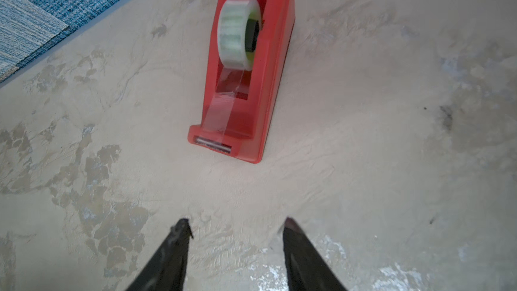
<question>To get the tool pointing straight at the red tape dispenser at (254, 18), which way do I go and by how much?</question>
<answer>13 millimeters right and 84 millimeters up, then it's aligned.</answer>
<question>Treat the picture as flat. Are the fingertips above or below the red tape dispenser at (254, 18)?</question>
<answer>The fingertips appear below the red tape dispenser at (254, 18) in the picture.</answer>
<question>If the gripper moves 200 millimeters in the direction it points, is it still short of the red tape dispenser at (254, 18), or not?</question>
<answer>no</answer>
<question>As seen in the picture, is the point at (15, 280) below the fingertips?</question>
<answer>Yes.</answer>
